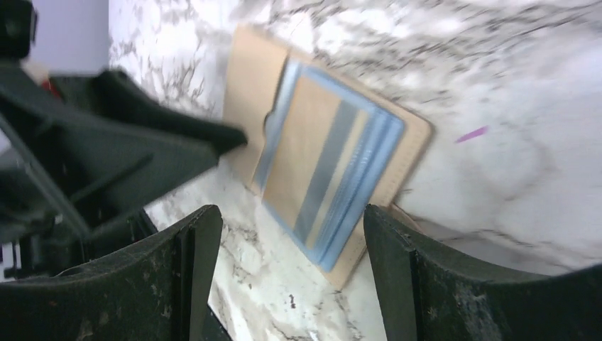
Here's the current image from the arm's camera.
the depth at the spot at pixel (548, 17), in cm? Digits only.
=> 9.9
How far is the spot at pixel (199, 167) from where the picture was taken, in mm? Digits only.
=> 171
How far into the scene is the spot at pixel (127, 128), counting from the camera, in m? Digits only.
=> 0.167
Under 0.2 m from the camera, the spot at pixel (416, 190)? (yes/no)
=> Yes.
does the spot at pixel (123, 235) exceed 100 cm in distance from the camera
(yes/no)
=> No.
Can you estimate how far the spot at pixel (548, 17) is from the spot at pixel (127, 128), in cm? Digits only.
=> 19.0
